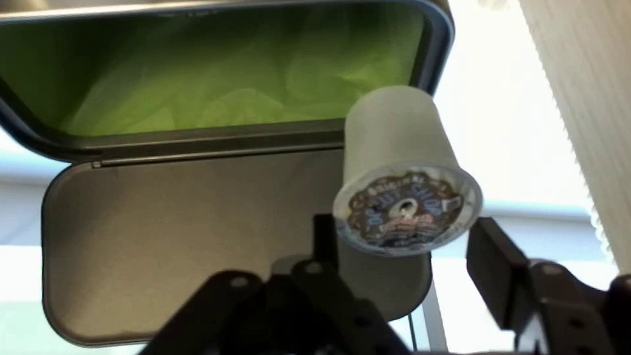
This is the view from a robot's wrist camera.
[INFO] Euclidean distance the lid at x=178, y=245 to the small white container at x=406, y=172: 0.181 meters
[INFO] Euclidean distance the green liner at x=258, y=87 to the point at x=543, y=228: 0.933 meters
[INFO] Euclidean distance the point at x=29, y=134 to the point at x=538, y=197: 0.959 meters
[INFO] Euclidean distance the point at x=410, y=173 to the point at x=188, y=344: 0.082 meters
[INFO] Euclidean distance the point at x=84, y=52 to the point at x=577, y=125: 0.310 meters
[INFO] the green liner at x=258, y=87 camera range: 0.311 meters
[INFO] foreground pick, the point at x=29, y=134 vs the small white container at x=406, y=172: The small white container at x=406, y=172
[INFO] depth at the lid at x=178, y=245: 0.284 meters
